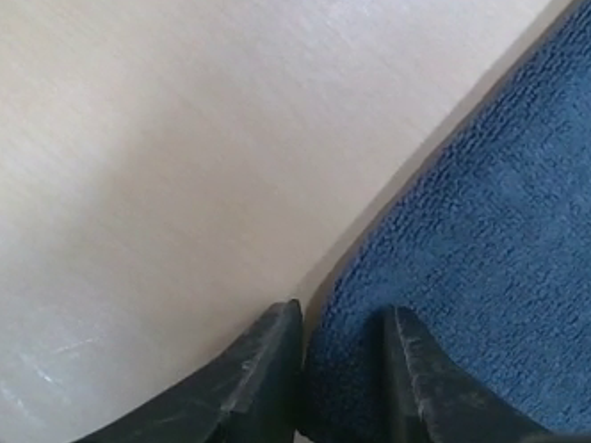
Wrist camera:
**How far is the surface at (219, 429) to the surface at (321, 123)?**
81mm

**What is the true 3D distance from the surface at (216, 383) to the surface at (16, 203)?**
69mm

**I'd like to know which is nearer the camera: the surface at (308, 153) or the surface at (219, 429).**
the surface at (219, 429)

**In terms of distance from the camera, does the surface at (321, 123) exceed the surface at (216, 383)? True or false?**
true

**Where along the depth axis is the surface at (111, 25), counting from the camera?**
143mm

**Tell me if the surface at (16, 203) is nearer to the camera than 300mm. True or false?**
true

